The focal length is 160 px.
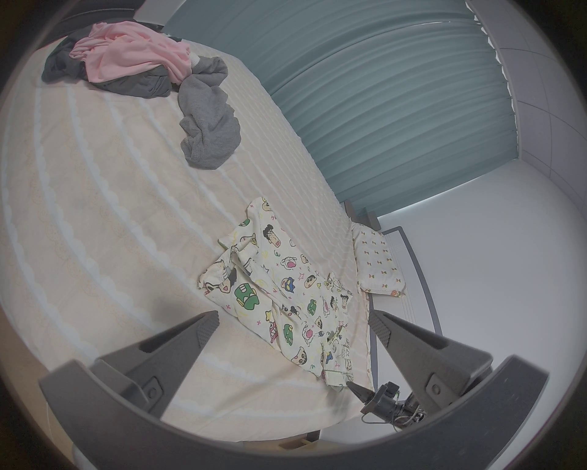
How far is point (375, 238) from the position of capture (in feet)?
4.299

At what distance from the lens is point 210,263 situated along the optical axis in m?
0.245

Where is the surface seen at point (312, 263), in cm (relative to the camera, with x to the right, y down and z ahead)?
(6.7, 9.7, 53.2)

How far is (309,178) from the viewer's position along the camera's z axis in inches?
34.65

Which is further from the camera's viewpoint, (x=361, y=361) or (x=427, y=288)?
(x=427, y=288)

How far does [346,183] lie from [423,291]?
1.219 metres

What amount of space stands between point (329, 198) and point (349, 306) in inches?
29.09

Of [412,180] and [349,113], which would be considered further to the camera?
[412,180]

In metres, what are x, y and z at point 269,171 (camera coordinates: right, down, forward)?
(-0.080, -0.219, 0.525)

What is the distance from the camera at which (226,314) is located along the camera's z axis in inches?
9.15

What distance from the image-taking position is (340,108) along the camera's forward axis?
1.100 meters

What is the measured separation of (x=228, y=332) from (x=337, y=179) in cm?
163.1

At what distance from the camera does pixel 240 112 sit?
1.644 feet

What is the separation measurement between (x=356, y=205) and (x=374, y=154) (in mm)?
607

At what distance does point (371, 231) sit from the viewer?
4.434 feet

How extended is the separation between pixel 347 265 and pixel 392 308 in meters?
0.530

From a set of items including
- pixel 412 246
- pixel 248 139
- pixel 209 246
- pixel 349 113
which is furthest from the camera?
pixel 412 246

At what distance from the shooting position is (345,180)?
1553 millimetres

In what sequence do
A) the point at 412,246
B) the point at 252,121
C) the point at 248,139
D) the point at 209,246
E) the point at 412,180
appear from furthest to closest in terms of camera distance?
1. the point at 412,180
2. the point at 412,246
3. the point at 252,121
4. the point at 248,139
5. the point at 209,246

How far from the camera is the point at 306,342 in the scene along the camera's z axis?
343 mm

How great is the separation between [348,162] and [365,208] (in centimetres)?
60.4

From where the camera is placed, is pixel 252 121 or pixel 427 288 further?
pixel 427 288

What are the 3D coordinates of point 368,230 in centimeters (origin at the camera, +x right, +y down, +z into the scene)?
(68.4, -3.8, 133.9)
